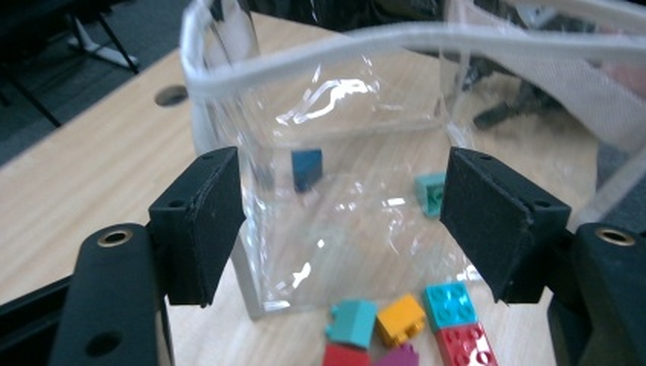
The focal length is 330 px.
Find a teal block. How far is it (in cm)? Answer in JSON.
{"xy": [428, 183], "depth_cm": 31.4}
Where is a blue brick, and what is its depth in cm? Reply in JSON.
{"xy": [447, 301], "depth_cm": 25.7}
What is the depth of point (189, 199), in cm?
7.6
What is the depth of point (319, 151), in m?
0.341
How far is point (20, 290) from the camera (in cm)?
29.8
